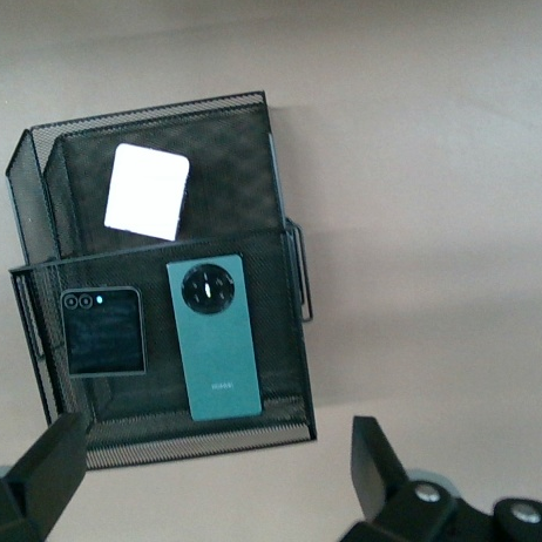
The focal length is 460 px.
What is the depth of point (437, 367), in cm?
56.1
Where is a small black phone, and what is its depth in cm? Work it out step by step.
Position in the image: (102, 318)
Edge pixels: (99, 288), (106, 376)
Apparent span = √((106 − 99)² + (376 − 288)²) = 88 px
True span ≈ 8.3 cm
Depth = focal length × true span ÷ apparent span = 460 × 8.3 ÷ 88 = 43.4 cm
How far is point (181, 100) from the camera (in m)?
0.520
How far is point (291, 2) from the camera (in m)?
0.502
